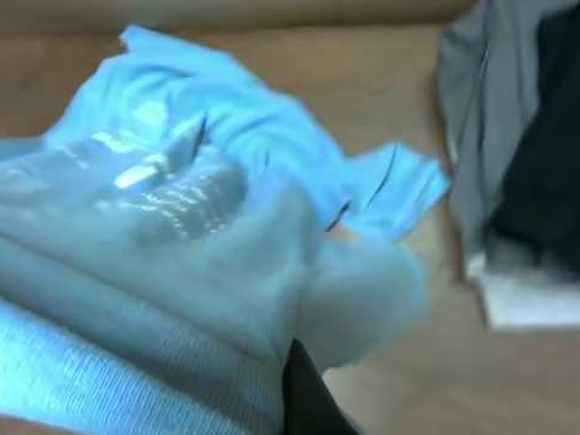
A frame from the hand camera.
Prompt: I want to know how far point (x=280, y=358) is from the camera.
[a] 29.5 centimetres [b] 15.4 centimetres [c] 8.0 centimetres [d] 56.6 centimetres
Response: [c] 8.0 centimetres

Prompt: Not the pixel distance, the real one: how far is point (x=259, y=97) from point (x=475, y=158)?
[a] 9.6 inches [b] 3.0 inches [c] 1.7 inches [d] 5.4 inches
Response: [a] 9.6 inches

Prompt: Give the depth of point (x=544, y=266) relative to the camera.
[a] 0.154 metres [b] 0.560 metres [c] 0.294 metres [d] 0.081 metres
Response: [c] 0.294 metres

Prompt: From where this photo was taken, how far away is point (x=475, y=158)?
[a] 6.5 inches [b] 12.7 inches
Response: [b] 12.7 inches

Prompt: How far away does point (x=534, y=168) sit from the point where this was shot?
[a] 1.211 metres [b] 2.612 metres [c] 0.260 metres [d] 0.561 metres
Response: [c] 0.260 metres

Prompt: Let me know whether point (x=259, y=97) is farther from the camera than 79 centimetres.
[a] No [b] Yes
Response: [a] No

